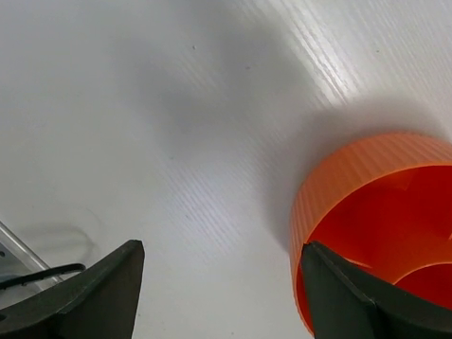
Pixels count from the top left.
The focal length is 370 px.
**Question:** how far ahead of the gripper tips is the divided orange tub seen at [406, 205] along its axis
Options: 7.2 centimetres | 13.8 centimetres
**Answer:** 7.2 centimetres

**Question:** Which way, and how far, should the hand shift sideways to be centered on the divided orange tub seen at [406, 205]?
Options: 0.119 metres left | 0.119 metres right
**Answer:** 0.119 metres right

